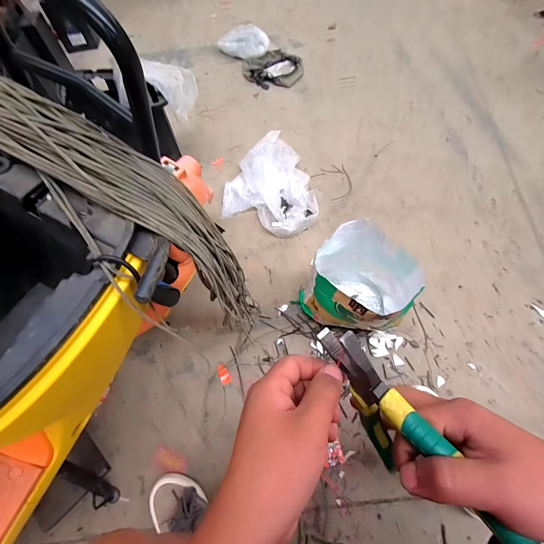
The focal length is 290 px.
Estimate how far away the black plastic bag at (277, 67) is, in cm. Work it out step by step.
Opposite edges: (242, 72), (303, 67)
Physical size ≈ 31.0 cm
Size in pixels = √((303 − 242)² + (72 − 67)²) = 61 px
Distance from the camera = focal length × physical size ÷ size in pixels = 290 × 31.0 ÷ 61 = 147.4 cm
